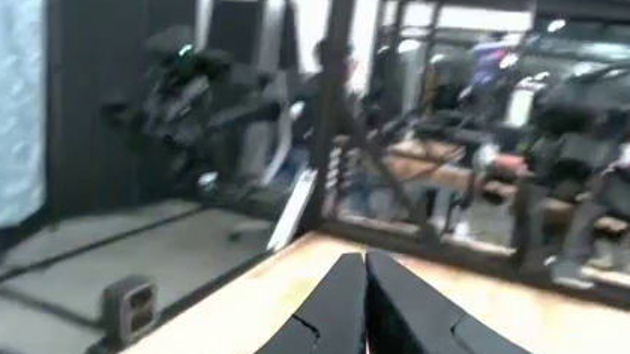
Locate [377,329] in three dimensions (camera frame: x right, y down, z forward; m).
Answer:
(0.012, 0.029, 0.092)

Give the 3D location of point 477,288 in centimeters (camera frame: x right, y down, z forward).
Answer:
(23.3, 16.0, 68.7)

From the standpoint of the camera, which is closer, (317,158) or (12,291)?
(317,158)

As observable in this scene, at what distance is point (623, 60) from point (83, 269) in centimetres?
398.5

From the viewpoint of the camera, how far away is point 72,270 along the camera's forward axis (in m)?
2.467

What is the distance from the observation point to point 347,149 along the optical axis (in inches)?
32.94

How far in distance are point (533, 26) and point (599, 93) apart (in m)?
3.618

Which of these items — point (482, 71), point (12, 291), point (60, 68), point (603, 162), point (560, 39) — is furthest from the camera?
point (560, 39)

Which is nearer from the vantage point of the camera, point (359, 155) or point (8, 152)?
point (359, 155)

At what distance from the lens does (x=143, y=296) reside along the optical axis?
1.455 ft

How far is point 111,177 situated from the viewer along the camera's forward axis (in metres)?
3.269

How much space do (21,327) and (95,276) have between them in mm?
518

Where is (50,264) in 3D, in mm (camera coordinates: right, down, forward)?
(-1350, 449, 2497)

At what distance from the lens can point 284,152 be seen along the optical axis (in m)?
1.067

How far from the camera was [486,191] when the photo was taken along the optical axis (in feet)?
2.093

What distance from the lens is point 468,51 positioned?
3.582 metres

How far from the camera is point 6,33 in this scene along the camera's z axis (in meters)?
2.156

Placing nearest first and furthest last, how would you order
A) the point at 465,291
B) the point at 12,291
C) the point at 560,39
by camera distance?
the point at 465,291, the point at 12,291, the point at 560,39

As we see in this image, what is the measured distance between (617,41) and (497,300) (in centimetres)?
386.7

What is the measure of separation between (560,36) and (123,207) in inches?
138.71

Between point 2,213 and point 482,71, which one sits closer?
point 2,213

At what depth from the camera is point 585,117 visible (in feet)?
1.900

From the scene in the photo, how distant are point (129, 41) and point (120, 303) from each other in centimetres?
296.0
